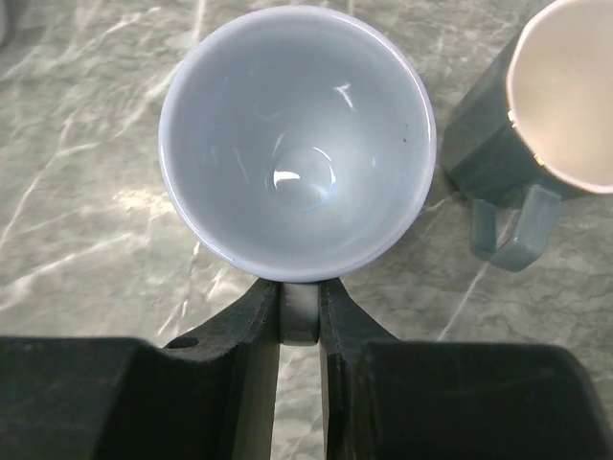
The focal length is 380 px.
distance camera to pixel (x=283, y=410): 9.7 inches
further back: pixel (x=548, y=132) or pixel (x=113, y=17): pixel (x=113, y=17)
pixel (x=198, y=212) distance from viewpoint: 4.7 inches
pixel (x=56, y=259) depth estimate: 10.0 inches
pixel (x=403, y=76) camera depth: 4.6 inches
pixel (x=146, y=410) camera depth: 1.6 inches
